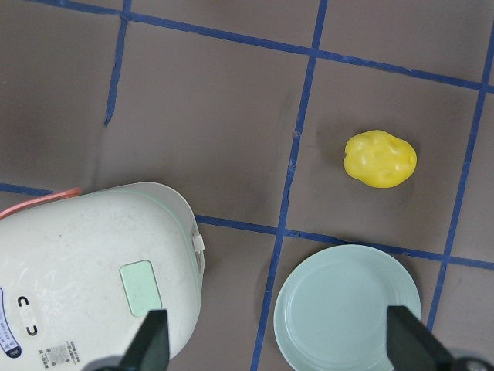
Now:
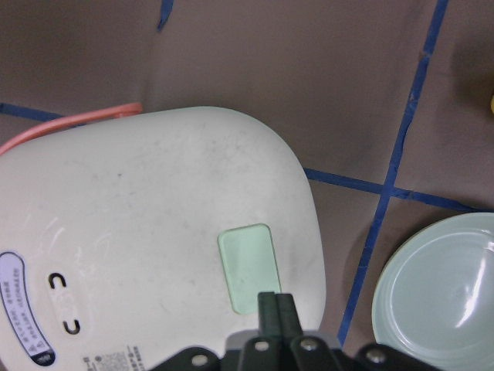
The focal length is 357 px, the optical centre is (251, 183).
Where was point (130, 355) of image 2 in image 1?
[69, 347]
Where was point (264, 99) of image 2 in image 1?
[183, 170]
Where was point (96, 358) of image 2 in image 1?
[47, 350]
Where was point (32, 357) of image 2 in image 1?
[6, 352]
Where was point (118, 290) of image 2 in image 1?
[60, 305]
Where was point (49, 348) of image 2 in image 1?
[17, 345]
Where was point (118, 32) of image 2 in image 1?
[75, 128]
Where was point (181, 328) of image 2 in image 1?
[100, 328]
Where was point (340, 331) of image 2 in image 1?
[256, 345]
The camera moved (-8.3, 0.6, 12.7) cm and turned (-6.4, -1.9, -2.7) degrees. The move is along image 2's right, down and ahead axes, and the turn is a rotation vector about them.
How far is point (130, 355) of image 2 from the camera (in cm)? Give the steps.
Same point in image 1: (69, 347)
Lens distortion: small
With the camera's turn undone = (69, 347) rotated by (6.4, 1.9, 2.7) degrees = (85, 291)
Parallax in y = 291 − 355 = -64 px
Pixels from centre = 291 − 183 = 108 px
Depth = (focal length × move down − pixels from centre × move ahead) / parallax = (357 × 0.6 − 108 × 12.7) / (-64) = (214.2 − 1371.6) / (-64) = -1157.4 / (-64) = 18.1 cm
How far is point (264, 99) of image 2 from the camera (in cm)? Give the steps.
Same point in image 1: (183, 170)
Lens distortion: small
With the camera's turn undone = (183, 170) rotated by (6.4, 1.9, 2.7) degrees = (196, 127)
Parallax in x = 196 − 264 = -68 px
Pixels from centre = 196 − 251 = -55 px
Depth = (focal length × move right − pixels from centre × move ahead) / parallax = (357 × (-8.3) − (-55) × 12.7) / (-68) = (-2963.1 − (-698.5)) / (-68) = -2264.6 / (-68) = 33.3 cm
